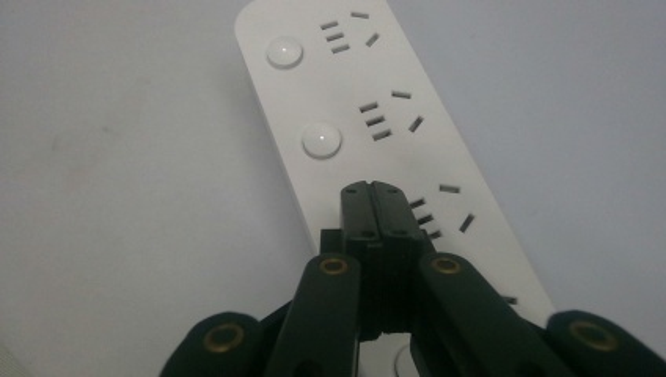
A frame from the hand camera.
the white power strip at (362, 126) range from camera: 12.9 cm
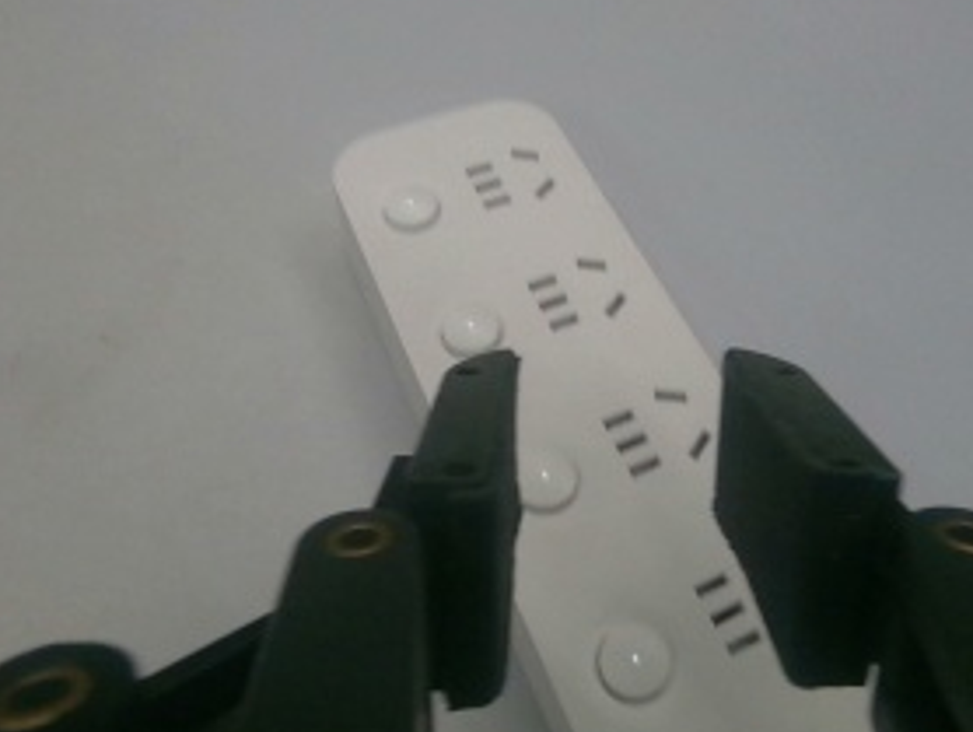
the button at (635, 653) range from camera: 14.9 cm
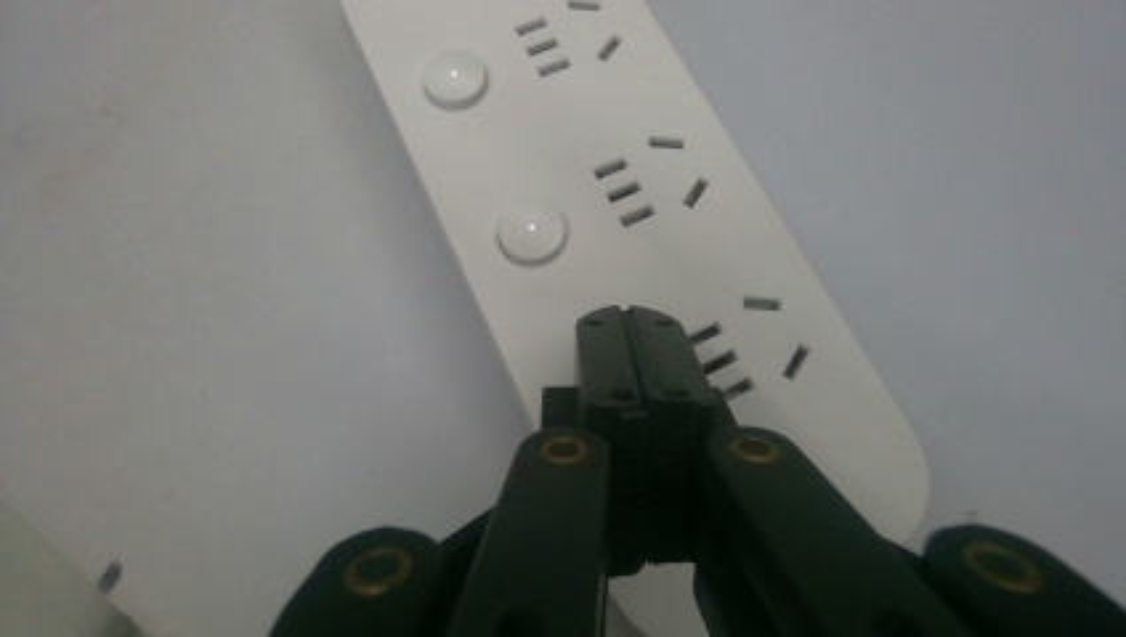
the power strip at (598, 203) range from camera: 12.3 cm
